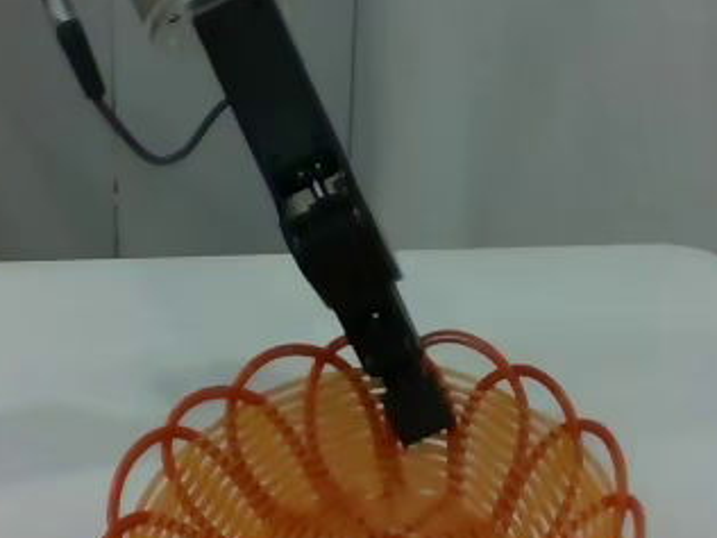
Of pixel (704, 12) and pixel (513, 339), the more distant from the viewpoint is pixel (704, 12).
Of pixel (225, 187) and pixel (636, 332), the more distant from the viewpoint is pixel (225, 187).
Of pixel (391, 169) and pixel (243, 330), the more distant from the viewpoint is pixel (391, 169).
